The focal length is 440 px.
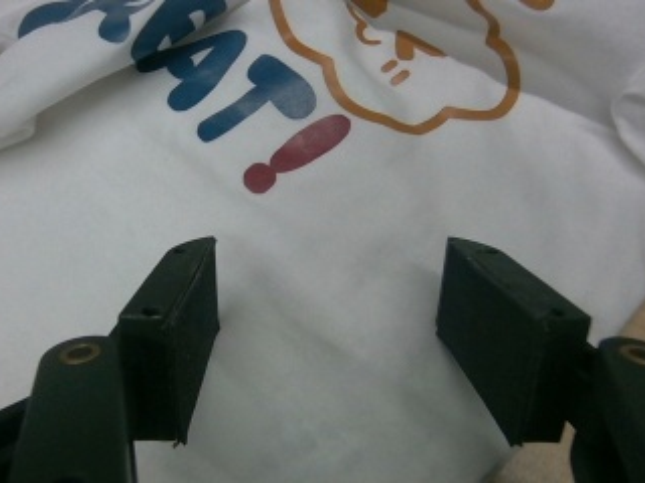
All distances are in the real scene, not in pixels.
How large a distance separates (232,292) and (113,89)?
4.23 inches

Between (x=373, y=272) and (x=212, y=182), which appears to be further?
(x=212, y=182)

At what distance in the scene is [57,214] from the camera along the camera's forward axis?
0.140 m

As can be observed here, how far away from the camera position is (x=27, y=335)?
0.366 feet

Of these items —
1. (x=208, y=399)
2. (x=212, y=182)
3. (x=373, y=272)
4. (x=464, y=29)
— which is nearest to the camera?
(x=208, y=399)

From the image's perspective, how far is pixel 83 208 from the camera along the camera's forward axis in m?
0.142

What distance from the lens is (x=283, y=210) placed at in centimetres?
12.9

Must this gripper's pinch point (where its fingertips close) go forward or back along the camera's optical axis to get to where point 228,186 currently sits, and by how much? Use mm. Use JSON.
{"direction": "forward", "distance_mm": 25}

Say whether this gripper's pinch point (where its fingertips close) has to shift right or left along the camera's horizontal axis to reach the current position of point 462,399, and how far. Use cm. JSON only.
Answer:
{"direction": "right", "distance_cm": 2.9}

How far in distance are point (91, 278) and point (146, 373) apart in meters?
0.070

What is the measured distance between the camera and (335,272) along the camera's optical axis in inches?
4.63

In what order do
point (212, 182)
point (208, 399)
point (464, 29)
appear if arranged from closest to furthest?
point (208, 399)
point (212, 182)
point (464, 29)

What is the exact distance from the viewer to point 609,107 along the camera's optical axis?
145mm

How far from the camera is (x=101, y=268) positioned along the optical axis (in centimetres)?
12.5

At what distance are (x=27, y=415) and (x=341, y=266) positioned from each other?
3.19 inches

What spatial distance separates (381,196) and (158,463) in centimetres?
9.1

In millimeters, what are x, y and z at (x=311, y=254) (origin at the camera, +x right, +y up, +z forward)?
(-3, -4, 121)

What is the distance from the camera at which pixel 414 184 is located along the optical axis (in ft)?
0.446

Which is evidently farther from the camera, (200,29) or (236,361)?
(200,29)

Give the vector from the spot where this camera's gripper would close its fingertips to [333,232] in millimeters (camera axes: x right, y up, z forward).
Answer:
(2, 9, 13)

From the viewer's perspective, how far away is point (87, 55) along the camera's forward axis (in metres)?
0.151

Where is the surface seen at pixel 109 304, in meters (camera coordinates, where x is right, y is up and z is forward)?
(-0.057, -0.017, 0.113)

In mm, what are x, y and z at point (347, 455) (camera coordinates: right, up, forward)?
(5, -45, 91)

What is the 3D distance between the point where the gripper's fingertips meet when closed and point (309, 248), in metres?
0.011

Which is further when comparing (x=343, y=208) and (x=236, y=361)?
(x=343, y=208)

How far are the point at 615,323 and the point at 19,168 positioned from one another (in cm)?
19.4

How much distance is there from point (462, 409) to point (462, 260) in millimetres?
31
